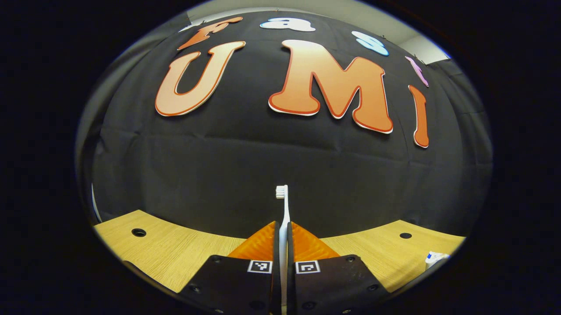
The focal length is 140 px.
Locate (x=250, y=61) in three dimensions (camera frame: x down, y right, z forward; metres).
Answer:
(-0.313, -0.084, 0.285)

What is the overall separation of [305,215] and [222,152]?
27.8 cm

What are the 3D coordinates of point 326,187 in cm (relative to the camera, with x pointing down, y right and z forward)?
(7.6, 11.7, 33.8)

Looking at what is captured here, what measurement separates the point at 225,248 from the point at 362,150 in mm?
480

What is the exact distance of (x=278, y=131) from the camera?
31.4cm

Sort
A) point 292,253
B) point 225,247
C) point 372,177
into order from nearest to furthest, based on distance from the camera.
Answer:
point 292,253 < point 225,247 < point 372,177

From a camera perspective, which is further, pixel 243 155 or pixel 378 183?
pixel 378 183

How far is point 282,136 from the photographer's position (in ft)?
1.037

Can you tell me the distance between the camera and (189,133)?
29.7cm

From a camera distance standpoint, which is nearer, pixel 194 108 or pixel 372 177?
pixel 194 108

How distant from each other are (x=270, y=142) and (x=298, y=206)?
0.194 meters

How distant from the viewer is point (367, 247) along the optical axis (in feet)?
0.918

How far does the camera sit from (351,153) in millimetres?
334

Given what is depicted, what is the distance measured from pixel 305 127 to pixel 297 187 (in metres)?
0.166

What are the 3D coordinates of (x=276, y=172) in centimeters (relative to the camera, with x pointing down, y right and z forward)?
(3.0, -1.1, 32.4)

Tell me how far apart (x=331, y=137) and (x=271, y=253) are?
313 mm

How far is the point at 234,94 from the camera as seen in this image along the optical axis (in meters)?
0.295

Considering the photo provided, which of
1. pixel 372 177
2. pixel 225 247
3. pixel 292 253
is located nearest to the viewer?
pixel 292 253

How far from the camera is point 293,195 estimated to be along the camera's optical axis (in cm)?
33.4

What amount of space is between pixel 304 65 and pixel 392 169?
44.2 centimetres

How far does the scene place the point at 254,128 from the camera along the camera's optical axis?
0.309 metres

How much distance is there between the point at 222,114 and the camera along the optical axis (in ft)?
0.982
